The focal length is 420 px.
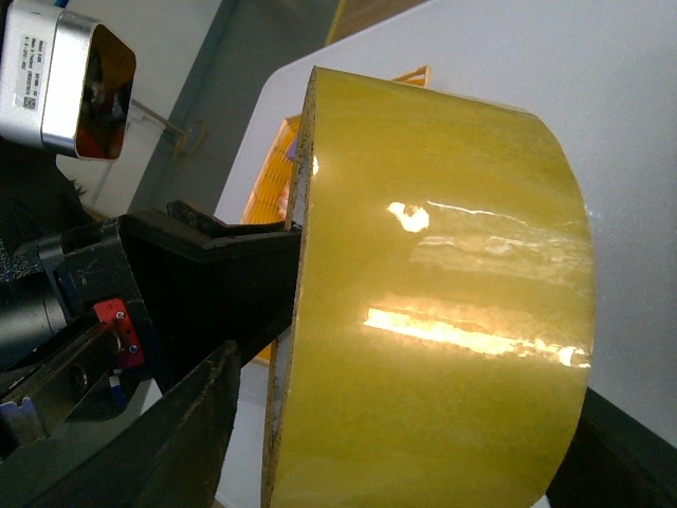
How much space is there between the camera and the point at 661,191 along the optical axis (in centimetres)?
35.2

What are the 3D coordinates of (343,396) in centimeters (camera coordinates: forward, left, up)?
(6.5, -0.1, -2.1)

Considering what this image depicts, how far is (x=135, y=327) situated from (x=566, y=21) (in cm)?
57.1

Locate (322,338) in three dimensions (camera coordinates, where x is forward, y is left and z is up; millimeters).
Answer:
(64, 2, -12)

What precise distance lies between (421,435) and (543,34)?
0.570 m

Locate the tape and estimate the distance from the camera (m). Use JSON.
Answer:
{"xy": [444, 297], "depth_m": 0.067}

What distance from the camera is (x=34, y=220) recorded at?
13.0 cm

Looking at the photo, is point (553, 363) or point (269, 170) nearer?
point (553, 363)

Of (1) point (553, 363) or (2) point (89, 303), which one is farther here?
(2) point (89, 303)

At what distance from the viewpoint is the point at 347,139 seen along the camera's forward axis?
72 mm

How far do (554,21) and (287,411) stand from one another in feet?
1.925

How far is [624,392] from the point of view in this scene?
0.316m

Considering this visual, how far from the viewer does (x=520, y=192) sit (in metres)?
0.072

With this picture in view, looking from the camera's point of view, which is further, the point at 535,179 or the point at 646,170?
the point at 646,170

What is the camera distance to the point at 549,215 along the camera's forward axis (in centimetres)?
7.2

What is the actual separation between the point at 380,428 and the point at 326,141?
0.048 metres

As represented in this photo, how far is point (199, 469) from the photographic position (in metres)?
0.078

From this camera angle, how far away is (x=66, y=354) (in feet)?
0.291
